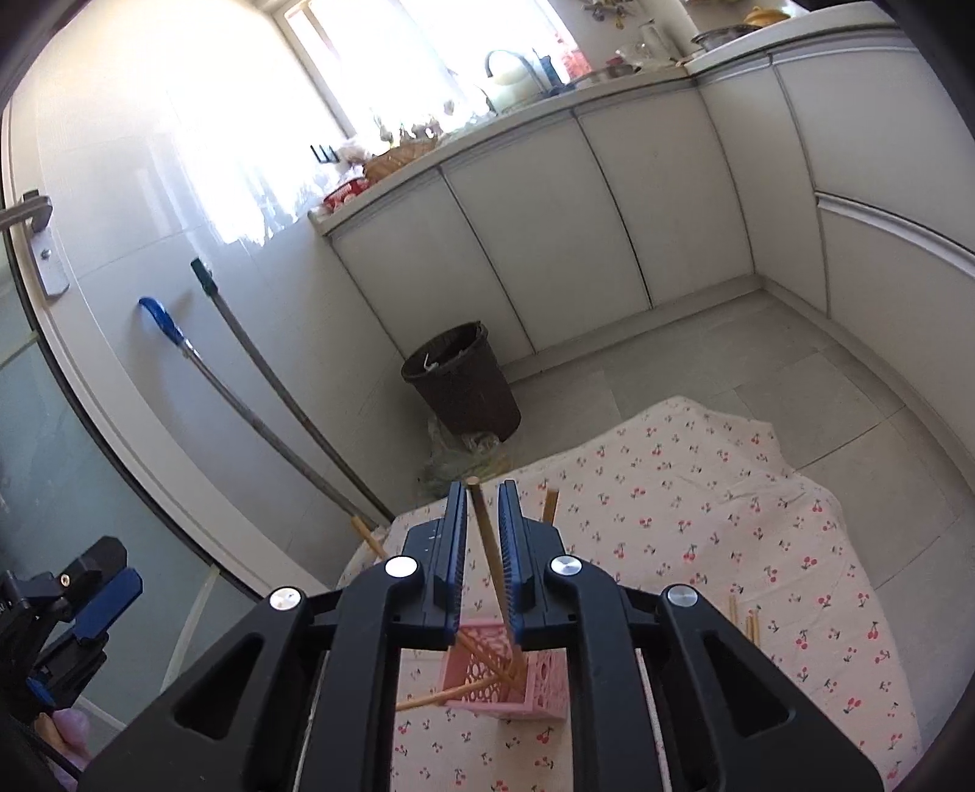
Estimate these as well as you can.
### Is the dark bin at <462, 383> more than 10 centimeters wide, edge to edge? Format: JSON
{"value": true}

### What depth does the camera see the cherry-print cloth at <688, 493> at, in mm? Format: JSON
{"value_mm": 353}

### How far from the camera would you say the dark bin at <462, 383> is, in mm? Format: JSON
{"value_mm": 940}

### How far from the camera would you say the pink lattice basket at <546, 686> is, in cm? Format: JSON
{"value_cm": 22}

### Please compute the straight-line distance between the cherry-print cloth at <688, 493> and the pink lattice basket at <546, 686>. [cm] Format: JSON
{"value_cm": 25}

